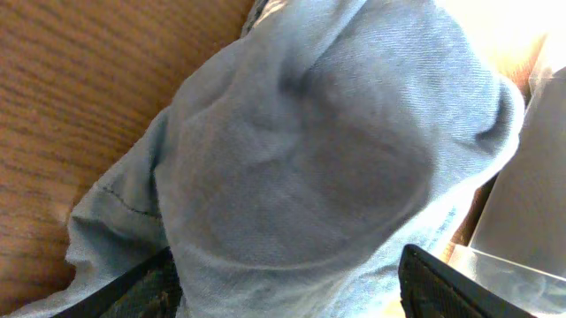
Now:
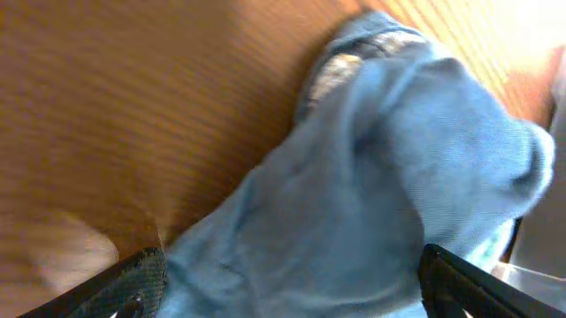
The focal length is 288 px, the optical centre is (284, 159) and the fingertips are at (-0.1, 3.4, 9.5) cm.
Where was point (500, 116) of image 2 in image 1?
[468, 51]
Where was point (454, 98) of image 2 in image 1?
[416, 26]
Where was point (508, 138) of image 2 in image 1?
[475, 80]
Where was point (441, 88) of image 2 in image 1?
[403, 13]
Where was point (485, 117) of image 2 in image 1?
[450, 51]
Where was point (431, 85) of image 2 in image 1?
[391, 9]
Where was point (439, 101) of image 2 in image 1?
[399, 29]
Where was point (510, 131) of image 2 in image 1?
[478, 71]
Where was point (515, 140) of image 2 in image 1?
[482, 83]
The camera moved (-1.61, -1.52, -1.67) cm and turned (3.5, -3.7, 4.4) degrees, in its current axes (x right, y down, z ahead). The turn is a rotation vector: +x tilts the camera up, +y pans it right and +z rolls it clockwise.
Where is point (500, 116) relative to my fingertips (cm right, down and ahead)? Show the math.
Match in image 1: (468, 51)
Lens distortion: small
With the camera's turn undone = (468, 51) rotated by (-3.5, 3.7, -4.4) degrees = (482, 52)
Shift in y = 52 − 116 = -64 px
Pixels from centre = 52 − 159 = -107 px
Depth = (focal length × move down − pixels from centre × move ahead) ÷ shift = (288 × (-1.52) − (-107) × (-1.67)) ÷ (-64) = (-437.76 − 178.69) ÷ (-64) = -616.45 ÷ (-64) = 9.6 cm
Right of the camera = (x − centre x) × depth ÷ focal length = (500 − 284) × 9.6 ÷ 288 = 7.2 cm
Down from the camera = (y − centre y) × depth ÷ focal length = (116 − 159) × 9.6 ÷ 288 = -1.4 cm
From the fingertips = (right, down, depth) − fingertips = (7.2, -1.4, 9.6) − (-0.1, 3.4, 9.5) = (7.3, -4.8, 0.1) cm
Between the fingers? no
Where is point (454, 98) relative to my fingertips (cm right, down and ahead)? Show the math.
Match in image 1: (416, 26)
Lens distortion: small
With the camera's turn undone = (416, 26) rotated by (-3.5, 3.7, -4.4) degrees = (425, 33)
Shift in y = 33 − 98 = -65 px
Pixels from centre = 33 − 159 = -126 px
Depth = (focal length × move down − pixels from centre × move ahead) ÷ shift = (288 × (-1.52) − (-126) × (-1.67)) ÷ (-65) = (-437.76 − 210.42) ÷ (-65) = -648.18 ÷ (-65) = 10.0 cm
Right of the camera = (x − centre x) × depth ÷ focal length = (454 − 284) × 10.0 ÷ 288 = 5.9 cm
Down from the camera = (y − centre y) × depth ÷ focal length = (98 − 159) × 10.0 ÷ 288 = -2.1 cm
From the fingertips = (right, down, depth) − fingertips = (5.9, -2.1, 10.0) − (-0.1, 3.4, 9.5) = (6.0, -5.5, 0.5) cm
Between the fingers? no
